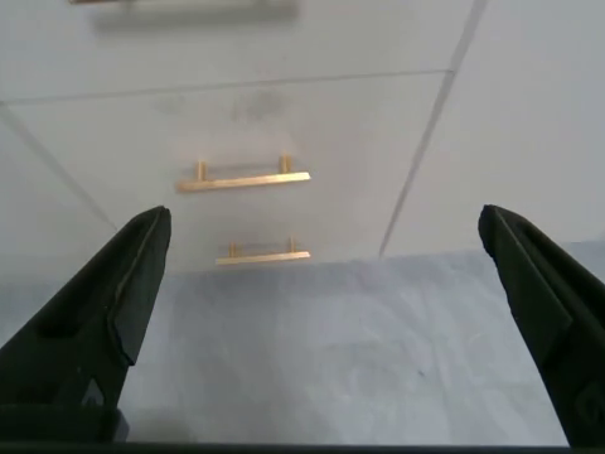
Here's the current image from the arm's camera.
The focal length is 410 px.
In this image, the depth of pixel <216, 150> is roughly 455 mm.
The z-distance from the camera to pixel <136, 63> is 342 mm.
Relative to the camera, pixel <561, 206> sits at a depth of 689 mm.
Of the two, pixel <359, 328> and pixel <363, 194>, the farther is pixel <359, 328>.
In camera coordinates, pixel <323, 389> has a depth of 810 mm.
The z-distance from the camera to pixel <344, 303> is 857 mm.
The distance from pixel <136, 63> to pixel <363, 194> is 343 mm.
